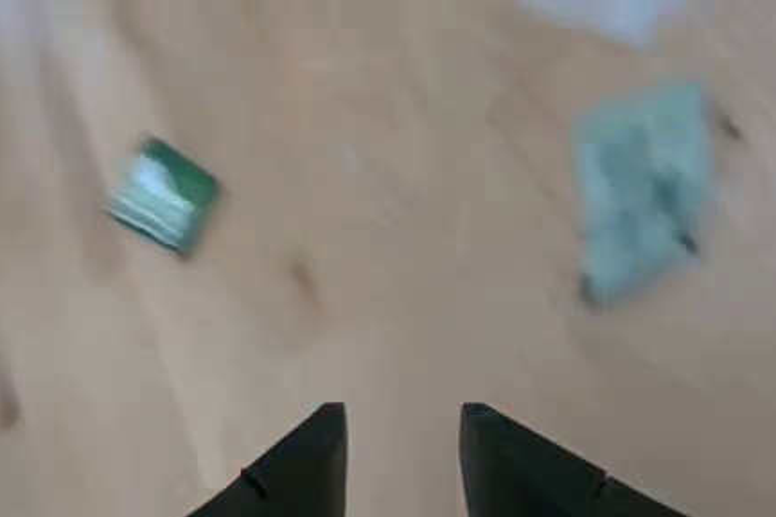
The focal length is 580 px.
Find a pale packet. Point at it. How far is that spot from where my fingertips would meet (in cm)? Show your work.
Where the fingertips would meet: at (400, 425), depth ≈ 10.9 cm
Pale packet: at (643, 171), depth ≈ 15.2 cm
Ahead = object depth - fingertip depth = 15.2 - 10.9 = 4.3 cm
Right of the fingertips ≈ 6.8 cm
Down from the fingertips ≈ -5.9 cm
Straight-line distance = √(ahead² + right² + down²) = √(4.3² + 6.8² + (-5.9)²) = 10.0 cm
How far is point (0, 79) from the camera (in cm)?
30.1
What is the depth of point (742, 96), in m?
0.14
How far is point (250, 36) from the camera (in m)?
0.22
